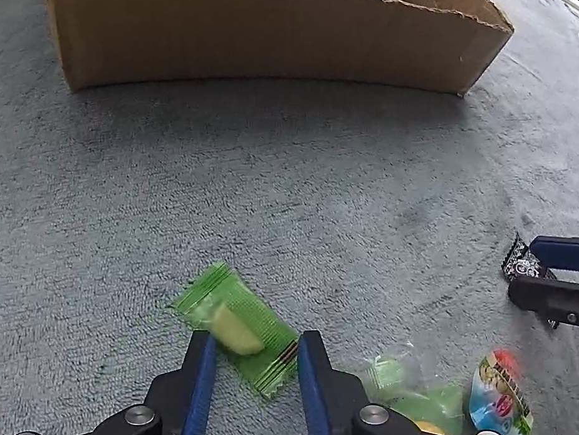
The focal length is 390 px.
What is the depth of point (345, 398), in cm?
8.5
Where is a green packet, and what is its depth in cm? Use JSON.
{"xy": [262, 345], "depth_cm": 12.9}
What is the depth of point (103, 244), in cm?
13.5
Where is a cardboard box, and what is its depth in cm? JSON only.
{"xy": [123, 27], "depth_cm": 13.4}
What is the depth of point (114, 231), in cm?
13.8
